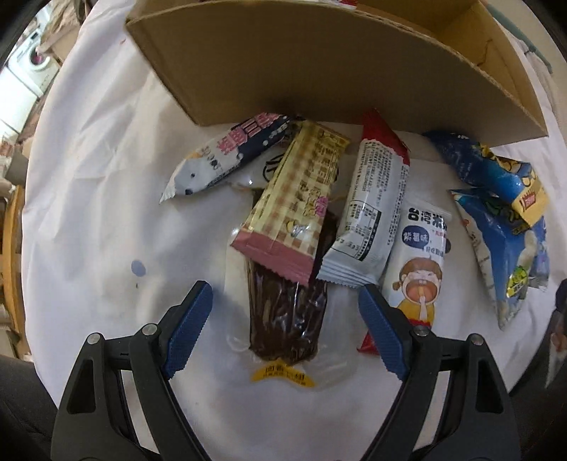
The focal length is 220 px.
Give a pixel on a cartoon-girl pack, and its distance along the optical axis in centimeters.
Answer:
(422, 262), 10.3 centimeters

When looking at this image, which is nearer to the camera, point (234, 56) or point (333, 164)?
point (234, 56)

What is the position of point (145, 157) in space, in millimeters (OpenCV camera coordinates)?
(-90, -45, 115)

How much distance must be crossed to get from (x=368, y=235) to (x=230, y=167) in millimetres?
78

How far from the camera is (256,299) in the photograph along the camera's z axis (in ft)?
0.308

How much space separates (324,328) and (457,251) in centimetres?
10.8

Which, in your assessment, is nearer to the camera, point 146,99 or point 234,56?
point 234,56

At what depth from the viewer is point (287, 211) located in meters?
0.095

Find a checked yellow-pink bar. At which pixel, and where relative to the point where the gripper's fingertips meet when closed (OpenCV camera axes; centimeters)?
(294,202), offset (0.5, -4.6, -3.3)

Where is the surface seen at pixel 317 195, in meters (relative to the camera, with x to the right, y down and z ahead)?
(0.016, -0.015, 0.103)

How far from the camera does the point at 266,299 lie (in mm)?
93

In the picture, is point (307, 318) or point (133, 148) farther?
point (133, 148)

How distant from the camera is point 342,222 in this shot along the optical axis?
10.6 cm

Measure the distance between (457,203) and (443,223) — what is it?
4.0 cm

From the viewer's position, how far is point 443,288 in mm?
112

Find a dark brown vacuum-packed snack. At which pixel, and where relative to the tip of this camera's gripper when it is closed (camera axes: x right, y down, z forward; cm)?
[287,312], offset (0.1, 0.3, -3.8)

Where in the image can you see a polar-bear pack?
[220, 160]

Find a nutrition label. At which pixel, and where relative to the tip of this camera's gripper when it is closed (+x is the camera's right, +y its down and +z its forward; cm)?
(369, 216), offset (4.3, -4.0, -2.6)

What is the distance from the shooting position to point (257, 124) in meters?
0.108

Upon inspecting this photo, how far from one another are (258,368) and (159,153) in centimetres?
13.9

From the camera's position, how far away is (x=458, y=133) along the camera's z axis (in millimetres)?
118

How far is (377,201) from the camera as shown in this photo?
107 millimetres
